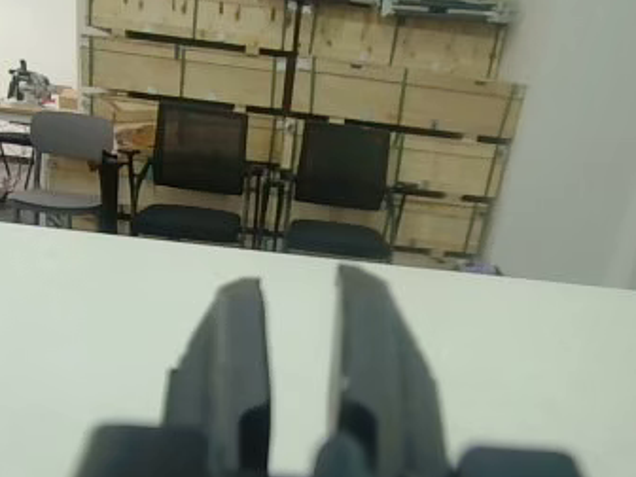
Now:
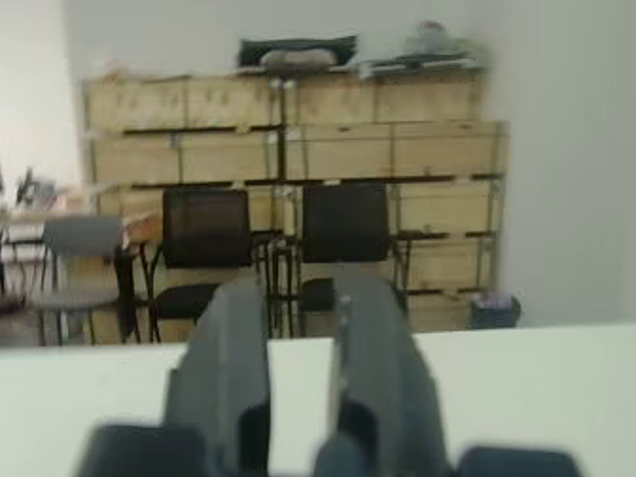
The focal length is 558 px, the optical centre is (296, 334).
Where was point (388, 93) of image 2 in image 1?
[407, 35]
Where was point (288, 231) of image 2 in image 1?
[284, 165]
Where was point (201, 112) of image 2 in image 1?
[210, 25]
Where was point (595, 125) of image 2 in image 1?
[609, 103]
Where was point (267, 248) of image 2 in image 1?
[260, 180]
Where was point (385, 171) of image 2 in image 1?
[391, 117]
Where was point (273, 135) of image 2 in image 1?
[282, 61]
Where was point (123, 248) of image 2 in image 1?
[111, 155]
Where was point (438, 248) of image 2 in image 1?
[432, 207]
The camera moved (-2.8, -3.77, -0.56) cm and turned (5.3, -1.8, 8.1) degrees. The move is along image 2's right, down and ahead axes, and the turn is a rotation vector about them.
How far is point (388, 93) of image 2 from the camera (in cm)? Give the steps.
In image 1: (407, 35)
Lens distortion: small
Corrected for the turn = (407, 35) rotated by (-5.3, 1.8, -8.1) degrees = (382, 84)
Disparity in y = 84 − 93 = -9 px, too small to triangulate
Depth by eye ≈ 254.5 cm
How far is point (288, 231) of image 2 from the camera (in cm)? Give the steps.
In image 1: (284, 165)
Lens distortion: small
Corrected for the turn = (284, 165) rotated by (-5.3, 1.8, -8.1) degrees = (282, 222)
Disparity in y = 222 − 231 = -9 px, too small to triangulate
Depth by eye ≈ 262.2 cm
